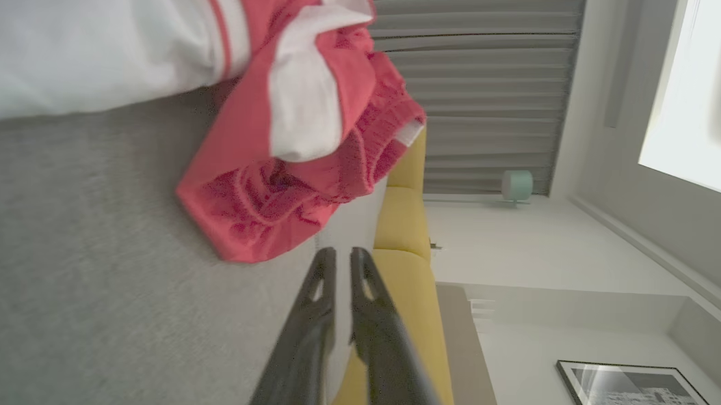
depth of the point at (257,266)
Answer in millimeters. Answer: Approx. 251 millimeters.
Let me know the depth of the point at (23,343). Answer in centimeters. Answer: Approx. 9.5 centimeters.
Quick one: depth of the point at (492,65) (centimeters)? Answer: Approx. 345.2 centimeters.
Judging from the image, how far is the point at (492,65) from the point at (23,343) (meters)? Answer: Approx. 3.893 meters.
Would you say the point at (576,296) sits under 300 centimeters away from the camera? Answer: Yes.
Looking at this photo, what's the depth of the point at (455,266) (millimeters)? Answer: Approx. 2270 millimeters.
